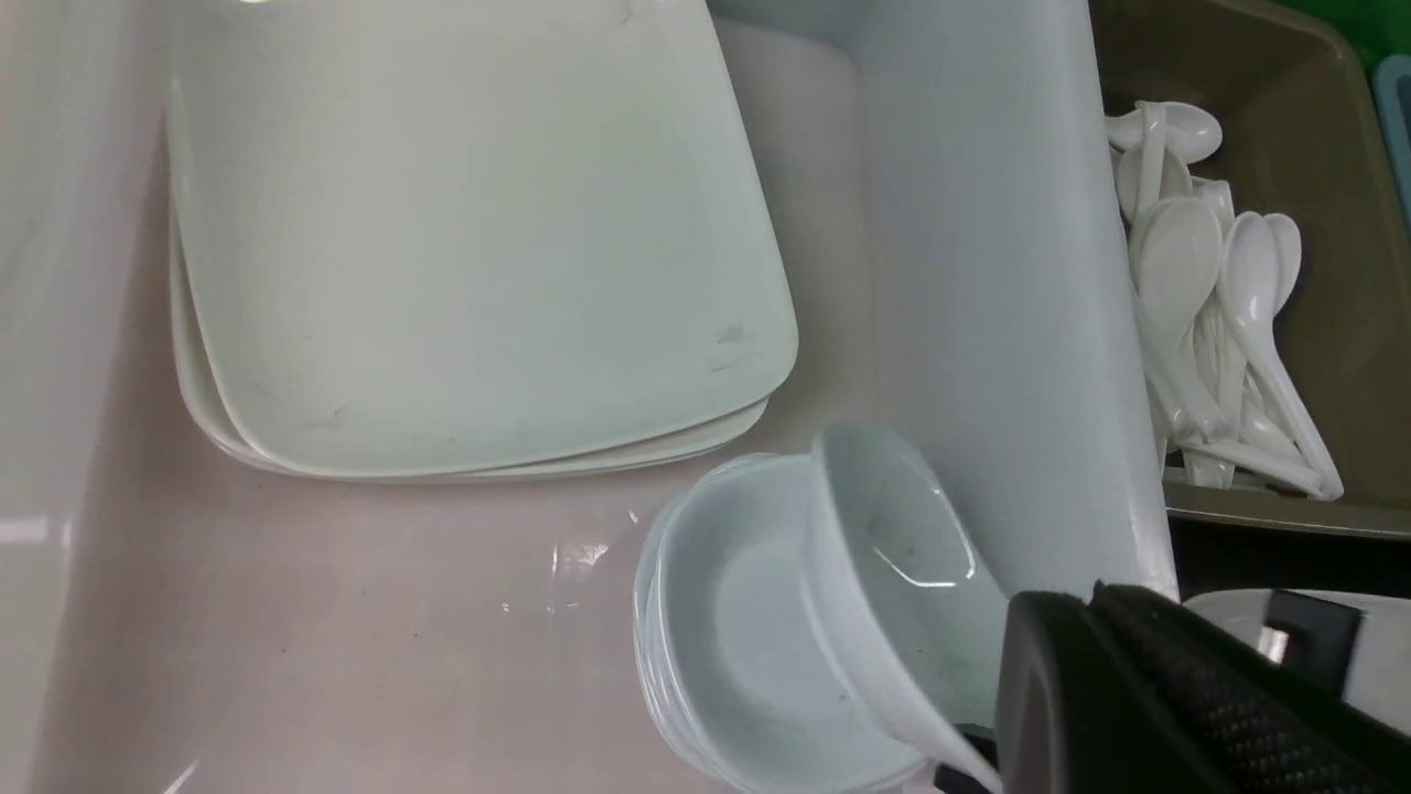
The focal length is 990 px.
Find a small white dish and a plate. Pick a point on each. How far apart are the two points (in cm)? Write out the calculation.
Small white dish: pixel (786, 735), depth ≈ 38.5 cm
Plate: pixel (487, 268), depth ≈ 42.9 cm
Gap across the image ≈ 22.5 cm
Depth gap = 42.9 - 38.5 = 4.4 cm
Distance = sqrt(gap across the image^2 + depth gap^2) = sqrt(22.5^2 + 4.4^2) = 22.9 cm
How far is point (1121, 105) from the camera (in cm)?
59.3
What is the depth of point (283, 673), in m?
0.38
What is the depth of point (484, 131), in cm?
44.5
